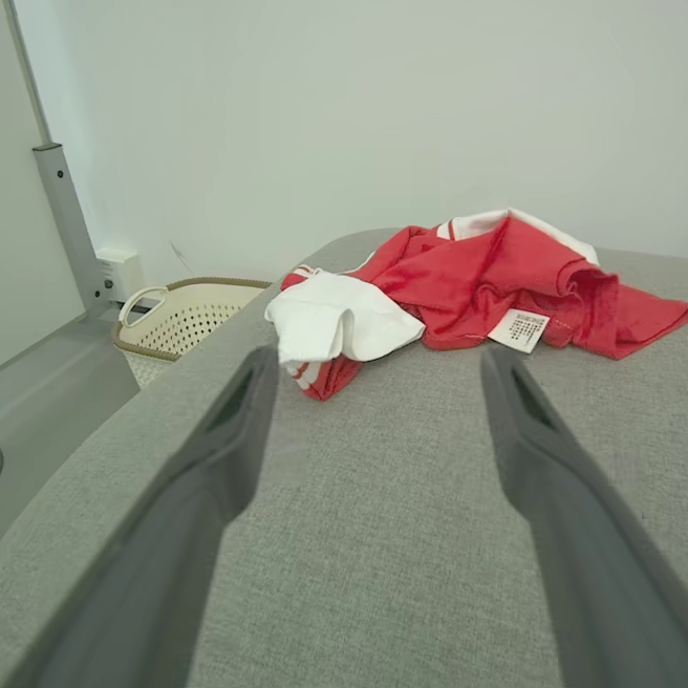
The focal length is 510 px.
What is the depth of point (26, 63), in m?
0.754
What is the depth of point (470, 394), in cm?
28.8
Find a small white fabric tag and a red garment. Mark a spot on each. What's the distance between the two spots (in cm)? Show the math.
Small white fabric tag: at (520, 327), depth ~ 31.3 cm
Red garment: at (454, 280), depth ~ 33.5 cm
Offset across the image ~ 4.8 cm
Depth offset = 33.5 - 31.3 = 2.2 cm
Total distance = sqrt(offset across the image**2 + depth offset**2) = sqrt(4.8**2 + 2.2**2) = 5.3 cm
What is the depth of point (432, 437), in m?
0.265
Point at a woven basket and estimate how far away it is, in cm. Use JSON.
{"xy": [179, 327], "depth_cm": 88.9}
